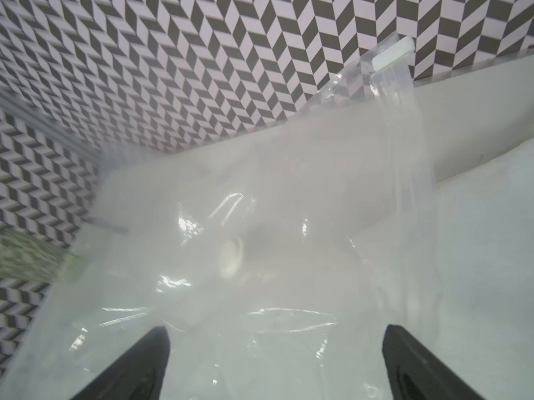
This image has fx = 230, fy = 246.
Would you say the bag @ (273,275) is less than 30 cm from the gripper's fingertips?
Yes
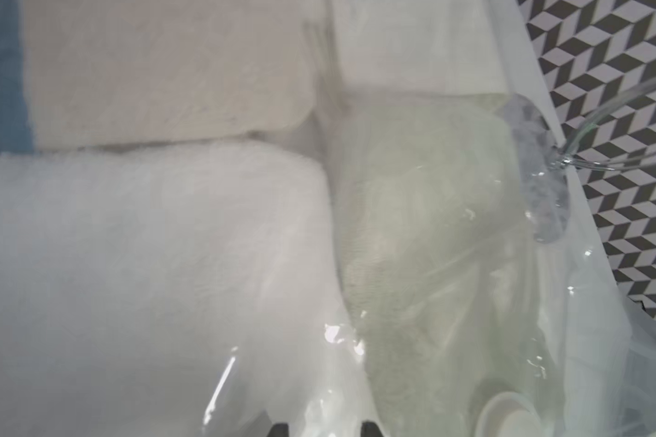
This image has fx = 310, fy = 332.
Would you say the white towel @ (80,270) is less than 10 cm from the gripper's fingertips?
Yes
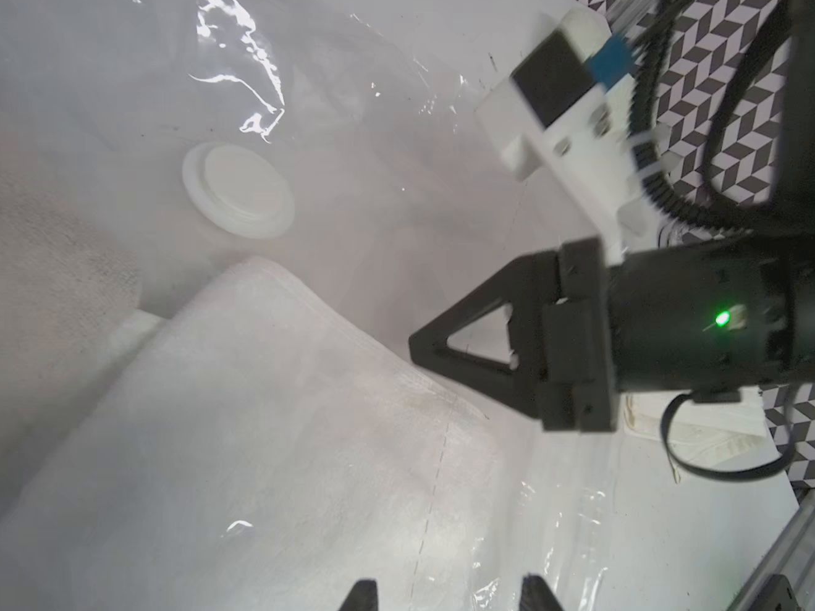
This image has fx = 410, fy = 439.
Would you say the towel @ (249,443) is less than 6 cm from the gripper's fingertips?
No
